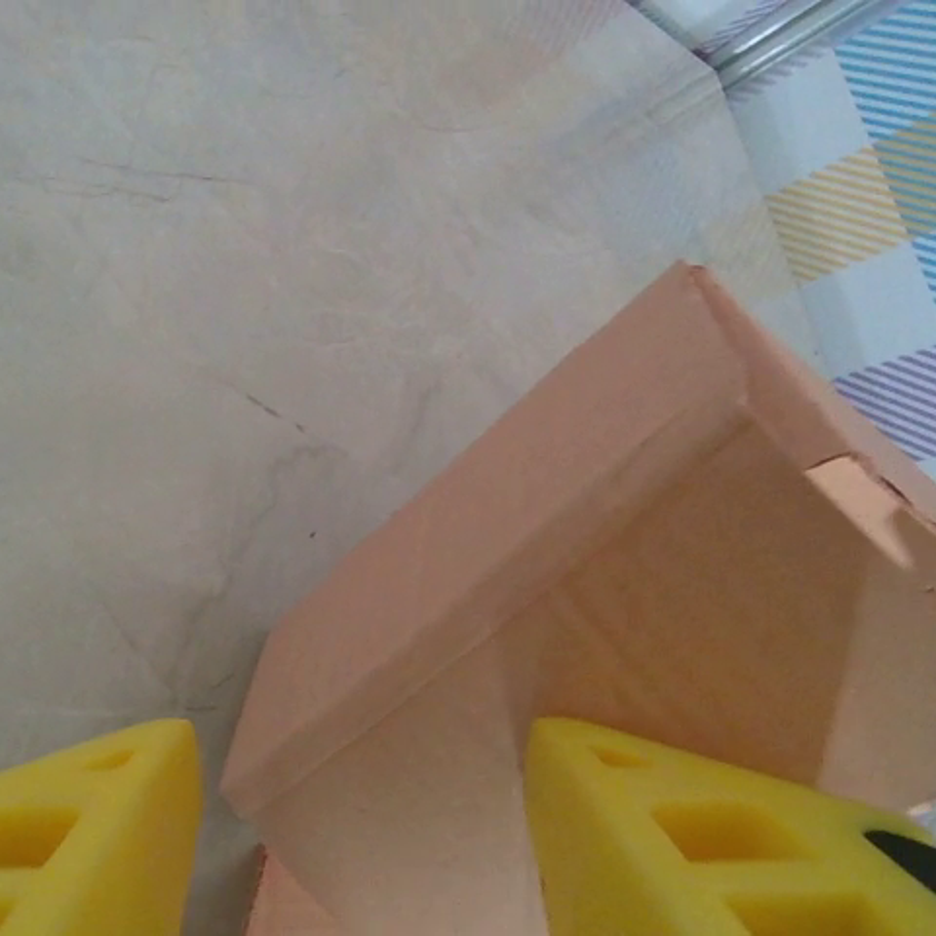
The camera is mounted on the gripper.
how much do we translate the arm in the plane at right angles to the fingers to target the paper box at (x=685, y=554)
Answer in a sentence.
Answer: The offset is 3.3 centimetres right and 3.0 centimetres up.
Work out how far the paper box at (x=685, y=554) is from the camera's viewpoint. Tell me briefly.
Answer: Approximately 7.8 centimetres.
